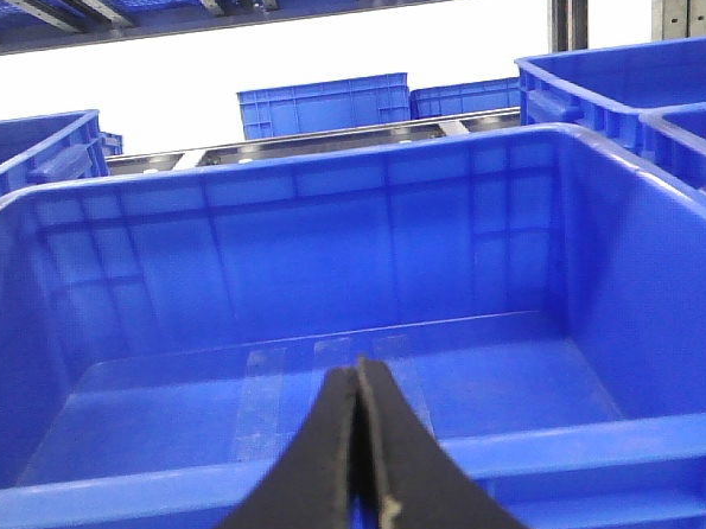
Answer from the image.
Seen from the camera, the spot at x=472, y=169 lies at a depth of 43.5 cm.
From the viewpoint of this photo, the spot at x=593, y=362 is 41.2 cm away.
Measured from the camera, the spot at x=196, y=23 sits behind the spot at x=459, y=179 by 133.3 cm.
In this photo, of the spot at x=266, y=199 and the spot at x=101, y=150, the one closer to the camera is the spot at x=266, y=199.
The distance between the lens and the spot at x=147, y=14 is 175.3 cm.
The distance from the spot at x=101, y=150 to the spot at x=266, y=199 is 37.1 cm.
